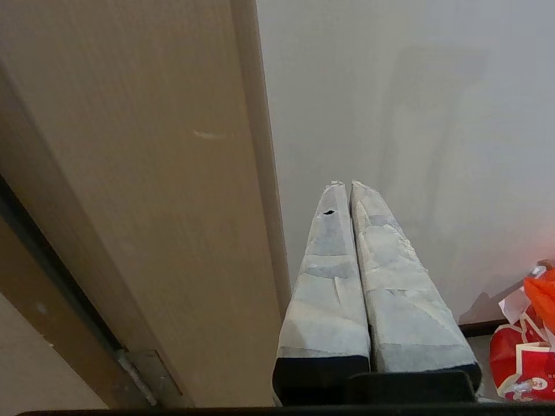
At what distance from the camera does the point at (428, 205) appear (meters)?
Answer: 0.623 m or so.
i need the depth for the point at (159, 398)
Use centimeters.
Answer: Looks like 68.6 cm.
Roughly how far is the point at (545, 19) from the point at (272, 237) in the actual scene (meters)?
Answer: 0.437 m or so.
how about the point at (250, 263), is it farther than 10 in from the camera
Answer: Yep
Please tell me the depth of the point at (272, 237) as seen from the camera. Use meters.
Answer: Roughly 0.436 m.
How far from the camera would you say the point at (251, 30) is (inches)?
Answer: Somewhere near 12.0 in.
